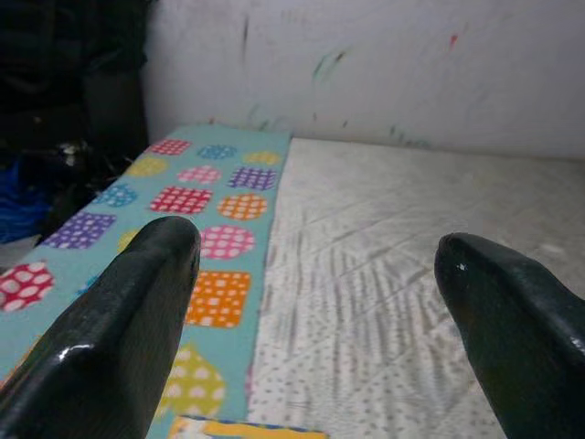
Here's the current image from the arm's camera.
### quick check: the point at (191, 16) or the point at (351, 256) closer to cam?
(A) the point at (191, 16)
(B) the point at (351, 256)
(B)

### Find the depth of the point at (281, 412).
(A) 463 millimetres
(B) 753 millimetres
(A)

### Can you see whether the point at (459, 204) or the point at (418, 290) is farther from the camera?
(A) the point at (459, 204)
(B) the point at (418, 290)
(A)

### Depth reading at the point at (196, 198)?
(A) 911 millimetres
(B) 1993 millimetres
(A)

